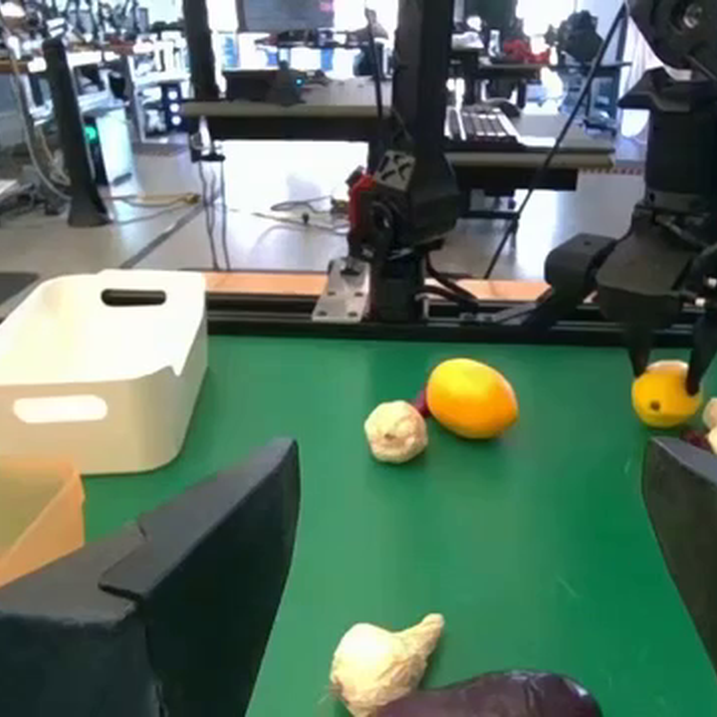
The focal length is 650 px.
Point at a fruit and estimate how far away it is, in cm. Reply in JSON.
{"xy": [473, 405], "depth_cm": 48.0}
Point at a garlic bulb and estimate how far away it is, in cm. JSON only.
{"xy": [393, 425], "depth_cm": 45.7}
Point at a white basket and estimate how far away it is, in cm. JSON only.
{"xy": [74, 331], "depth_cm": 57.4}
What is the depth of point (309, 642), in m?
0.336
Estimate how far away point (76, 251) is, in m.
3.602
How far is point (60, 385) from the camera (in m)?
0.413
